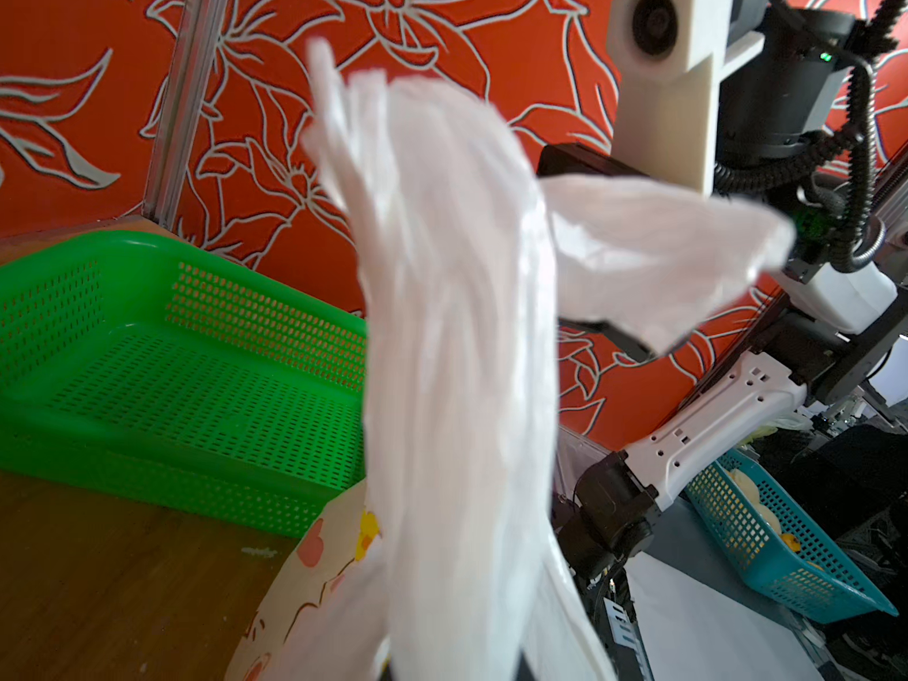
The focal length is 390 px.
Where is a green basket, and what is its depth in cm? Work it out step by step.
Location: (127, 367)
Edges: (109, 492), (169, 238)
Size in the image = √((169 − 109)² + (492 − 238)²) = 261 px
Physical size ≈ 25.1 cm
Depth = focal length × physical size / size in the image = 390 × 25.1 / 261 = 37.5 cm
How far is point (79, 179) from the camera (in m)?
0.513
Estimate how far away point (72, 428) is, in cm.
23.8
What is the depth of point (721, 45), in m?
0.145
